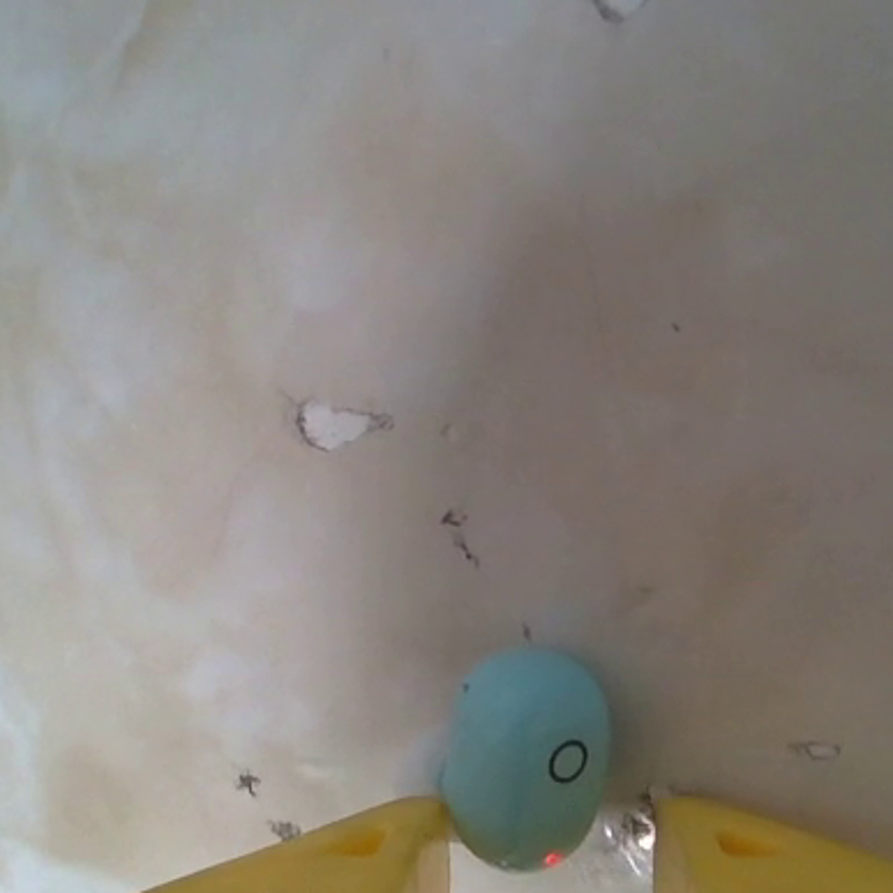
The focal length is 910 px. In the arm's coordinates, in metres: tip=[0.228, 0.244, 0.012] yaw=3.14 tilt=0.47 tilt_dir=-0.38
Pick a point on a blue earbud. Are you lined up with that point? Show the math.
Blue earbud: at (529, 748)
Spot straight below the gripper: (553, 841)
Gap right in the image ≈ 0.000 m
Gap up in the image ≈ 0.013 m
Image right, in the arm's axes = (cos(yaw), sin(yaw)) = (cos(3.14), sin(3.14)) = (-1.000, 0.002)
Image up, in the arm's axes = (-sin(yaw), cos(yaw)) = (-0.002, -1.000)
Move = gap right · image right + gap up · image up = 0.000 · (-1.000, 0.002) + 0.013 · (-0.002, -1.000) = (0.000, -0.013) m
Target = tip + move = (0.228, 0.244) + (0.000, -0.013) = (0.228, 0.231) m
Length of the move = √(0.000² + (-0.013)²) = 0.013 m
Lined up (within 0.02 m)? 0.013 < 0.02, so yes
